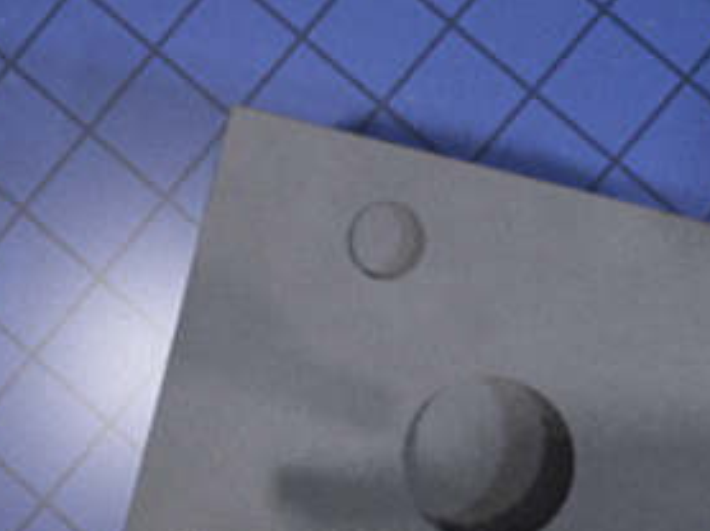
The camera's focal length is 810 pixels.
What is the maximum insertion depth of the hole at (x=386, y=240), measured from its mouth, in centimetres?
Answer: 0.3
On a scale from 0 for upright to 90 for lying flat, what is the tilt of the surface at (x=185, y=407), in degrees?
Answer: 90
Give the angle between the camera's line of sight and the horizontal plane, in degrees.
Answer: 86
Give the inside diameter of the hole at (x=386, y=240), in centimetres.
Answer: 2.0
